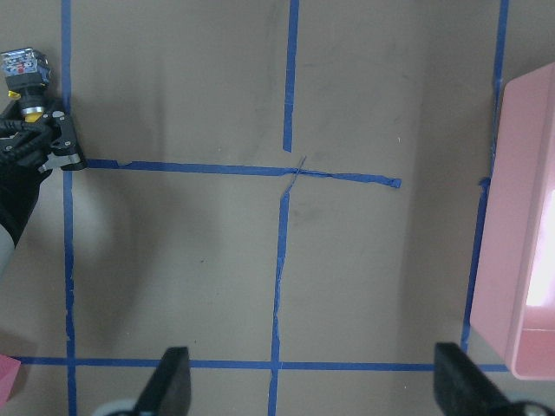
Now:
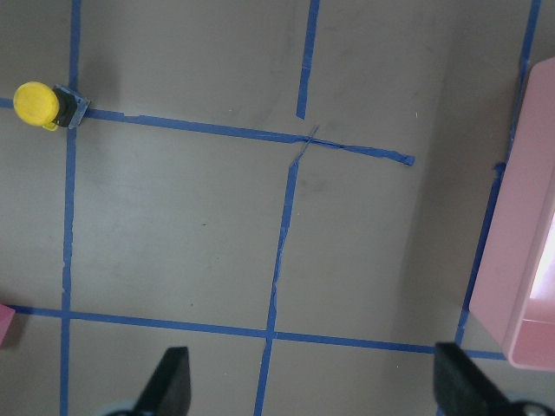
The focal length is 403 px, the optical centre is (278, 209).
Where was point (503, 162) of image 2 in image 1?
[487, 177]
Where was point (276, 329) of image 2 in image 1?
[280, 360]
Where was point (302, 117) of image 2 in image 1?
[289, 150]
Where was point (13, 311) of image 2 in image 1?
[19, 362]
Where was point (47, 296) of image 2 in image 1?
[51, 345]
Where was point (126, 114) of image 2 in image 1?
[119, 162]
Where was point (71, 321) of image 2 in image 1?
[77, 368]
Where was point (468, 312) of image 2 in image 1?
[469, 326]
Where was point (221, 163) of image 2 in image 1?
[214, 200]
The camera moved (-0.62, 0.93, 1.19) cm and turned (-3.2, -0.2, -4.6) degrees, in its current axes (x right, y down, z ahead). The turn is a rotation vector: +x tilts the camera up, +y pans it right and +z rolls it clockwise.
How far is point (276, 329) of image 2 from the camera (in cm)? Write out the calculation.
In image 1: (280, 360)
Lens distortion: small
Corrected for the turn = (280, 360) rotated by (3.2, 0.2, 4.6) degrees = (270, 335)
Disparity in x = 270 − 276 = -6 px, too small to triangulate
Depth ≈ 49.3 cm
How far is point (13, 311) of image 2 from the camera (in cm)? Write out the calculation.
In image 1: (19, 362)
Lens distortion: small
Corrected for the turn = (19, 362) rotated by (3.2, 0.2, 4.6) degrees = (15, 316)
Disparity in y = 316 − 311 = 5 px, too small to triangulate
Depth ≈ 47.1 cm
